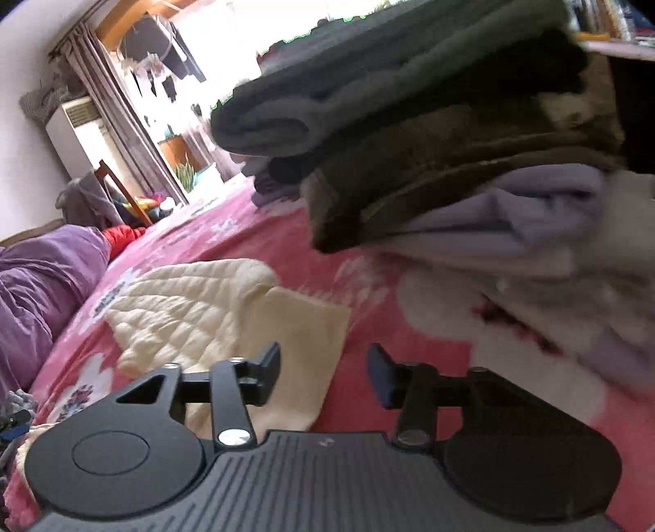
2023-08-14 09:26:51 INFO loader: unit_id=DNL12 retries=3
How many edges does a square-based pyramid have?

Eight edges

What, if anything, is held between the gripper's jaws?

The gripper isn't holding anything; its jaws are open and empty.

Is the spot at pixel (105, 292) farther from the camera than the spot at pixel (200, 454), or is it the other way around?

The spot at pixel (105, 292)

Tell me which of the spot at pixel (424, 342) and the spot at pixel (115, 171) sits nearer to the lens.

The spot at pixel (424, 342)

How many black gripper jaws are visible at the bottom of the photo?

Two

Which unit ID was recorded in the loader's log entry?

The recorded unit ID was DNL12.

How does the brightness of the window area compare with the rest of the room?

The window area is overexposed and much brighter than the rest of the room.

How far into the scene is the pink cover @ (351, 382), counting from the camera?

185 mm

